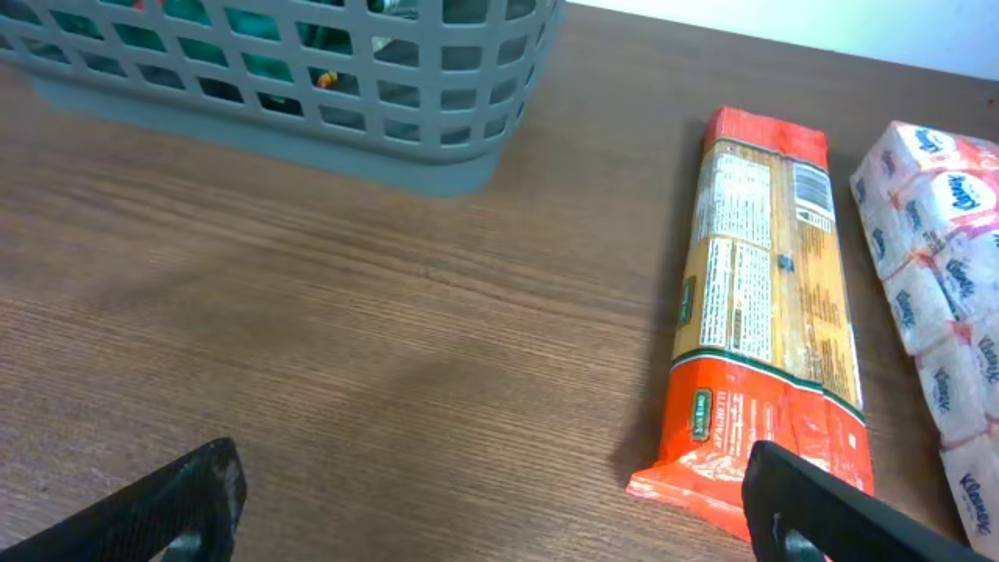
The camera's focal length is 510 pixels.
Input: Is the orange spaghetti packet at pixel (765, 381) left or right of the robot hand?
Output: right
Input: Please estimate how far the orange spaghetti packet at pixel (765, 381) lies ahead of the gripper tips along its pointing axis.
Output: 0.106 meters
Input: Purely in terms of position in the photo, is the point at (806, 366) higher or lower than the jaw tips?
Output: higher
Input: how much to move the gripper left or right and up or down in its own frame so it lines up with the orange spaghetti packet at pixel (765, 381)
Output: 0.115 meters right and 0.058 meters down
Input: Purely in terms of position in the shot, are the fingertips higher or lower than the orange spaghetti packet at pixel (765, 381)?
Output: lower
